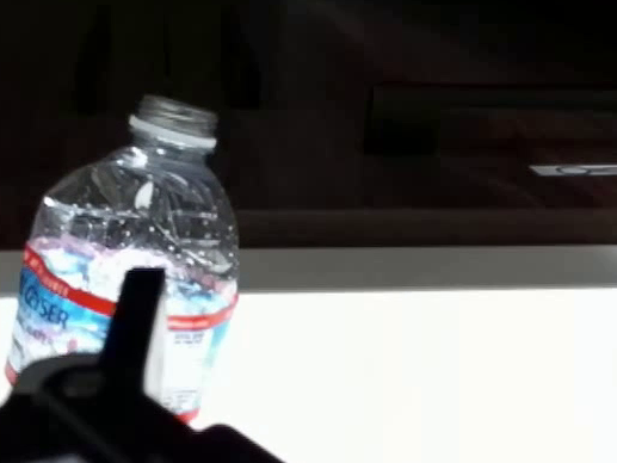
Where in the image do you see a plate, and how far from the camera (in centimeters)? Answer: I don't see any plate in this image.
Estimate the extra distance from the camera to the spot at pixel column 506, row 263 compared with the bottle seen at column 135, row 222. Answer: 8.9 centimeters
